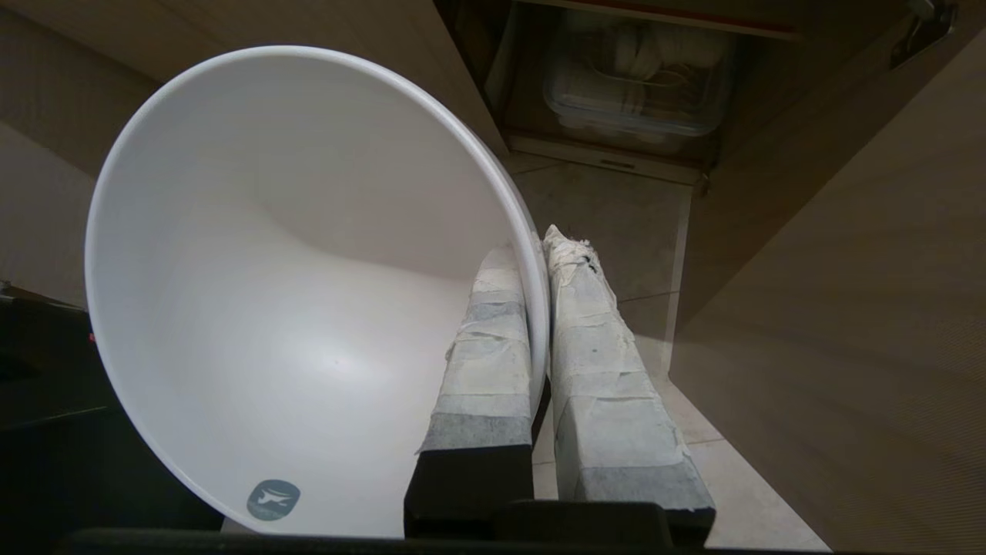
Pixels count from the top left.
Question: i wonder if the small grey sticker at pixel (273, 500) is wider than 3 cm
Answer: No

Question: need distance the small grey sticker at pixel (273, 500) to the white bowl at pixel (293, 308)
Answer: 0.060 m

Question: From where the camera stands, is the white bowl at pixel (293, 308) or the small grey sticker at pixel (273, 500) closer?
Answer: The small grey sticker

